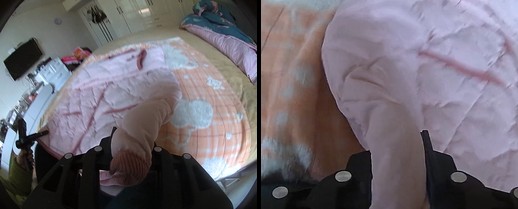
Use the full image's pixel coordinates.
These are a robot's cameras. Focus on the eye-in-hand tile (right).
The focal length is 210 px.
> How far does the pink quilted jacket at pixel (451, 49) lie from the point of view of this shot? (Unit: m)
0.233 meters
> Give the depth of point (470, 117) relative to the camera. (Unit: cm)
19.2 centimeters
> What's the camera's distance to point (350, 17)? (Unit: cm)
18.0 centimeters
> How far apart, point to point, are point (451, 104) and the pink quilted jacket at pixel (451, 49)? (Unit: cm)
8.2 centimeters
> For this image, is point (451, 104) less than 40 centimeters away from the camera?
yes
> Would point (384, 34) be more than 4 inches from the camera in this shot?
yes
